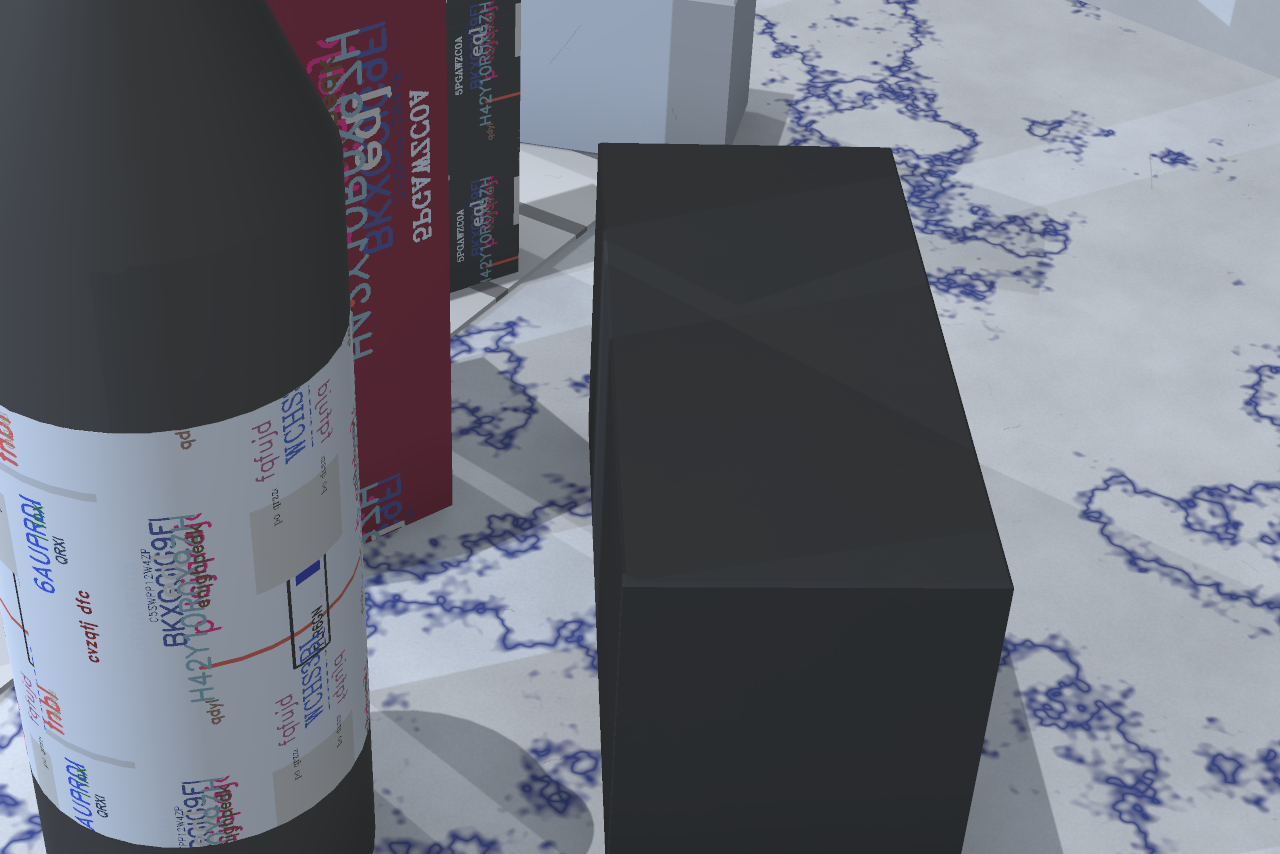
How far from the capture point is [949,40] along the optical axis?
85.4cm

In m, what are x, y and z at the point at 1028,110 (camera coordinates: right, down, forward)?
(0.150, -0.122, 0.809)

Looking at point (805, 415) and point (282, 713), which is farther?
point (805, 415)

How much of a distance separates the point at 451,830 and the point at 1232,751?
200mm

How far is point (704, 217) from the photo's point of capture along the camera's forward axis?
54.6cm

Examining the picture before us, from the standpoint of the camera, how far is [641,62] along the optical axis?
0.74m

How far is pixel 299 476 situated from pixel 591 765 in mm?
151

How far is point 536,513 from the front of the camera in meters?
0.60

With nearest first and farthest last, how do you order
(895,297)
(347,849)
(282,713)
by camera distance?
(282,713) < (347,849) < (895,297)

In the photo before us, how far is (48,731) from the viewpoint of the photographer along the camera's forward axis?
1.432 feet

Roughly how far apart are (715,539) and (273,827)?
0.372ft

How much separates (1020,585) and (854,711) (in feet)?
0.47

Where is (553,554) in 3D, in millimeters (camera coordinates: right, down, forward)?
(-24, 36, 587)

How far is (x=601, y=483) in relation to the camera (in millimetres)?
537

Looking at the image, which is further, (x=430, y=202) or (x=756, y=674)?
(x=430, y=202)

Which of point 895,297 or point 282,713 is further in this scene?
point 895,297

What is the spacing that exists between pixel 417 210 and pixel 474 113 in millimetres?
126

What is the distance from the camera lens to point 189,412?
1.242ft

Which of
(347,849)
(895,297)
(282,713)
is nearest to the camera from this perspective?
(282,713)

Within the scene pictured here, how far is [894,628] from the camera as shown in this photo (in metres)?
0.44

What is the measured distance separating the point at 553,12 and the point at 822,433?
1.006 ft

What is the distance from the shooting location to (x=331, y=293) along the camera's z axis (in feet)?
1.29

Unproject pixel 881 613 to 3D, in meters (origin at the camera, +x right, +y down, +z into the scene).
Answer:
(0.050, 0.039, 0.438)
